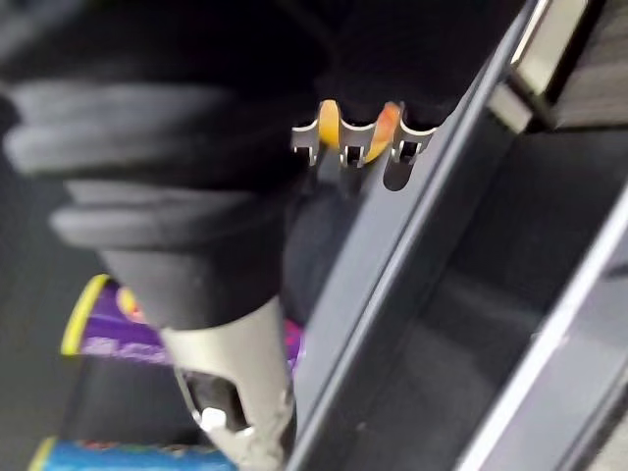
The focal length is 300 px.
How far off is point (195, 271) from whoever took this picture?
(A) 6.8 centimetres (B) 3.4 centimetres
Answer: A
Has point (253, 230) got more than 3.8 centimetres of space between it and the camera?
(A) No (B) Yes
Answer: B
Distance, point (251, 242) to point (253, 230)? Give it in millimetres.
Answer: 5 millimetres
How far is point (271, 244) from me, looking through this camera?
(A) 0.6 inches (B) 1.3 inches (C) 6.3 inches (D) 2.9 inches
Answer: D
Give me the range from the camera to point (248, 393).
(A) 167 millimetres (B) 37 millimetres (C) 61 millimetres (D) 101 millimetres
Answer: D
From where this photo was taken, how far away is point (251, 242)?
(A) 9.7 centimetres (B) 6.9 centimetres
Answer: B
